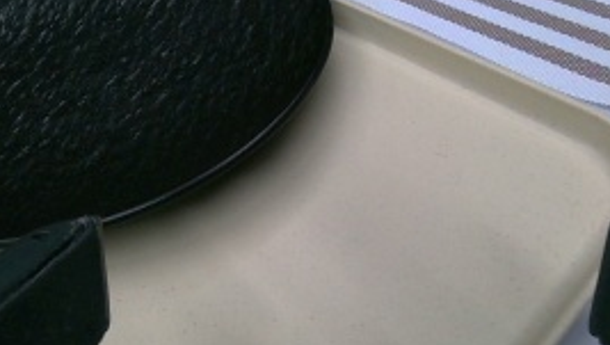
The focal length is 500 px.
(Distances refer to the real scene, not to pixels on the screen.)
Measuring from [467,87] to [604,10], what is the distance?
0.09 metres

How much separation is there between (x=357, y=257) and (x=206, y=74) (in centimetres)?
10.2

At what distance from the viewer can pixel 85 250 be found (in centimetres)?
7.4

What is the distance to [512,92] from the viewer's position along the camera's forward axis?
191mm

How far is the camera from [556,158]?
175 mm

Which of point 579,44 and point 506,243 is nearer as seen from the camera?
point 506,243

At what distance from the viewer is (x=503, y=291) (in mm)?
145

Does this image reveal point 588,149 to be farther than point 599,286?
Yes

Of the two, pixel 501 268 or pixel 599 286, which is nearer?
pixel 599 286

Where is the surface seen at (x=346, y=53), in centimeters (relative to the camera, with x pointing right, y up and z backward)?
(1.8, 5.3, -22.7)

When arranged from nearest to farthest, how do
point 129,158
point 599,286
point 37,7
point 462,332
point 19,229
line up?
point 599,286, point 462,332, point 19,229, point 129,158, point 37,7

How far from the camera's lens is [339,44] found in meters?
0.23

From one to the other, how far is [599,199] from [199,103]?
0.15 m

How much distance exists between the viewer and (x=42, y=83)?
0.722 feet

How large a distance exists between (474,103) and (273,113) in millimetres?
80

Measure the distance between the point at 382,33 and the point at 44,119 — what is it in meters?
0.15

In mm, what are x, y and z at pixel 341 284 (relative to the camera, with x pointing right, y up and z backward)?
(11, -35, -152)

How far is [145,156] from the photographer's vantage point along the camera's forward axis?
0.18 m

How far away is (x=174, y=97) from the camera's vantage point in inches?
7.99

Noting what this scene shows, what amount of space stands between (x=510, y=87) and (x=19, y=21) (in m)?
0.23

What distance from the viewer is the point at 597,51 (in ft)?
0.71

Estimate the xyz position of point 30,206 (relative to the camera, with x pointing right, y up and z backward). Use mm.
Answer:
(-95, -12, -170)

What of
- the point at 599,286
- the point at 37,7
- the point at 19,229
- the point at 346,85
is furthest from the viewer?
the point at 37,7
